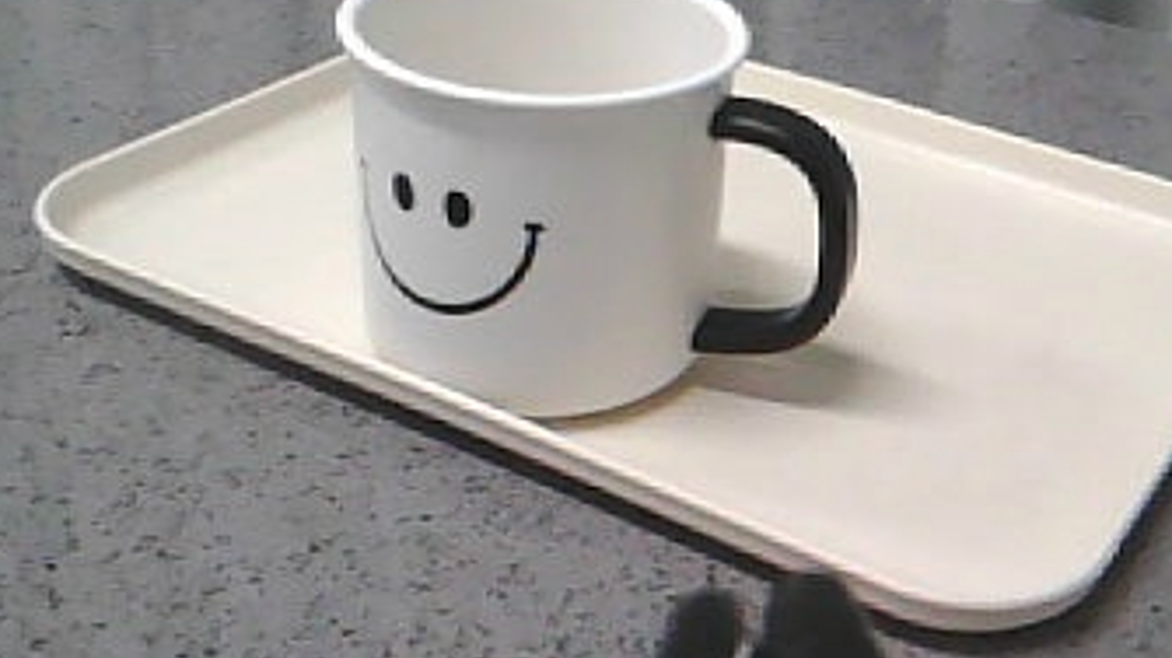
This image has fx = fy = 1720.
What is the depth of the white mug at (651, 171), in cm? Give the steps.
Real size ≈ 10.9 cm
Edge pixels: (361, 201), (842, 152)
Size in the image = √((842 − 361)² + (201 − 152)²) = 483 px
Depth = focal length × real size / size in the image = 1720 × 10.9 / 483 = 38.8 cm
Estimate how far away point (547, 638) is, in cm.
34.8
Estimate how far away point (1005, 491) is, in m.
0.396
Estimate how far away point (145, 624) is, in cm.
34.4
